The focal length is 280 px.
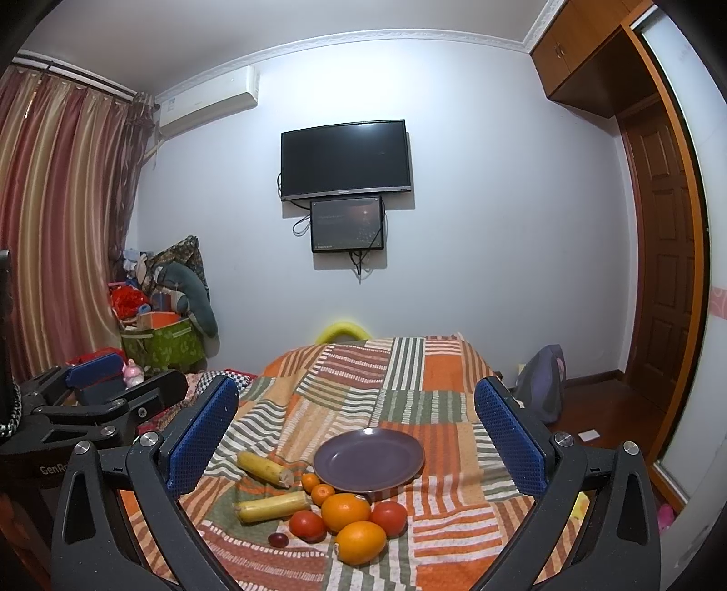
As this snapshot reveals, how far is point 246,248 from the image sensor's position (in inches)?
63.46

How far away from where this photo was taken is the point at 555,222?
134.6 cm

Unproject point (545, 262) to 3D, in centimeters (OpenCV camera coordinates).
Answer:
(114.1, -23.6, 139.6)

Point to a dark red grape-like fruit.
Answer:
(277, 539)

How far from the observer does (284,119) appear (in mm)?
1453

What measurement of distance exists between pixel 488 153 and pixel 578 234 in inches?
30.44

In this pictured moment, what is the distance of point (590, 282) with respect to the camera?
1.366 meters

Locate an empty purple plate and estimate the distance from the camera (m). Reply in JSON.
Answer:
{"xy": [369, 458], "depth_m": 0.449}

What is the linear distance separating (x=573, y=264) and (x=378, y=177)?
131.6cm

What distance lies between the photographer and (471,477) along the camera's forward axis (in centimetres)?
34.8

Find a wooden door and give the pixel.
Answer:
(658, 255)

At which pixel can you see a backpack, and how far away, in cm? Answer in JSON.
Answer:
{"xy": [543, 386], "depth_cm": 122.2}

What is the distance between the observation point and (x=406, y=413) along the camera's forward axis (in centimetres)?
60.4

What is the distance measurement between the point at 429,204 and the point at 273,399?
1261mm

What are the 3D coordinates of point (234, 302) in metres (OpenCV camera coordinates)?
(-0.773, 0.007, 1.678)

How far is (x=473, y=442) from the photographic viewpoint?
45.0cm

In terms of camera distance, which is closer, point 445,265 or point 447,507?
point 447,507

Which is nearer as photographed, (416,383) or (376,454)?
(376,454)

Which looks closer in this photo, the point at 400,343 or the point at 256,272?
the point at 400,343

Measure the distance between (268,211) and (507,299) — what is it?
4.913 feet

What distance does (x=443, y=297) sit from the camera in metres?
1.516
